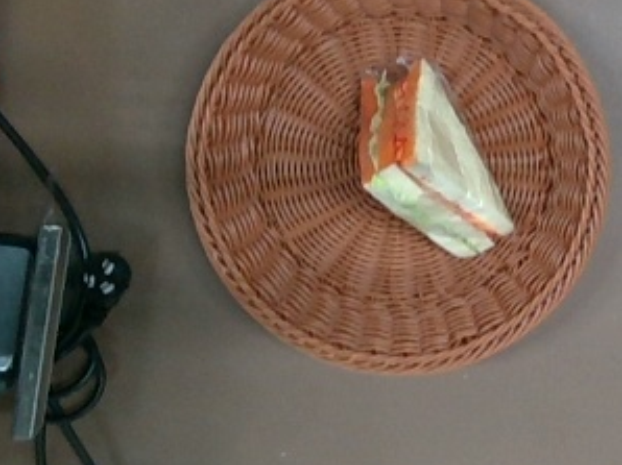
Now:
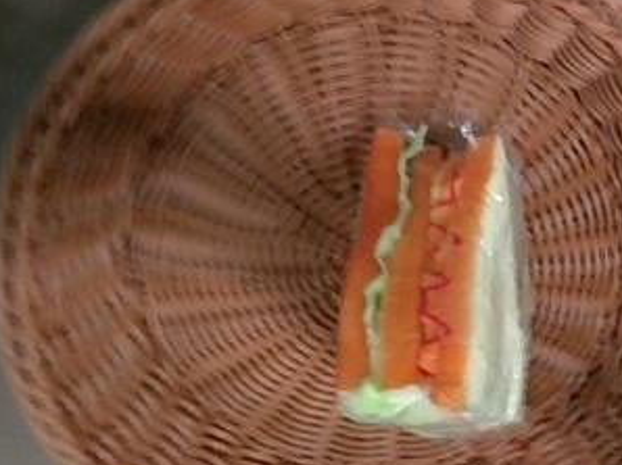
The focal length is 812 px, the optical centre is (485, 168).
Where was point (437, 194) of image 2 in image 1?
[396, 95]
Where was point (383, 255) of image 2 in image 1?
[374, 129]
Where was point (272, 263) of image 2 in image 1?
[340, 184]
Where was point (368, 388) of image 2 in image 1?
[374, 176]
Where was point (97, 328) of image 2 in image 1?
[259, 248]
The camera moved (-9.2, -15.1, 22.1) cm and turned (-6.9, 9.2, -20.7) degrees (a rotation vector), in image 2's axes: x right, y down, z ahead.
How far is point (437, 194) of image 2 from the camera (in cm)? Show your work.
Same point in image 1: (396, 95)
Lens distortion: small
Without the rotation = (396, 95) rotated by (6.9, -9.2, 20.7) degrees = (312, -59)
Shift in y = -59 - 194 = -253 px
Pixels from centre = -59 - 168 = -227 px
Depth = (focal length × move down - pixels from centre × move ahead) / shift = (812 × (-15.1) - (-227) × 22.1) / (-253) = (-12261.2 - (-5016.7)) / (-253) = -7244.5 / (-253) = 28.6 cm
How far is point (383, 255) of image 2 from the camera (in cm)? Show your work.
Same point in image 1: (374, 129)
Lens distortion: small
Without the rotation = (374, 129) rotated by (6.9, -9.2, 20.7) degrees = (277, -34)
Shift in y = -34 - 255 = -289 px
Pixels from centre = -34 - 168 = -202 px
Depth = (focal length × move down - pixels from centre × move ahead) / shift = (812 × (-15.1) - (-202) × 22.1) / (-289) = (-12261.2 - (-4464.2)) / (-289) = -7797 / (-289) = 27.0 cm
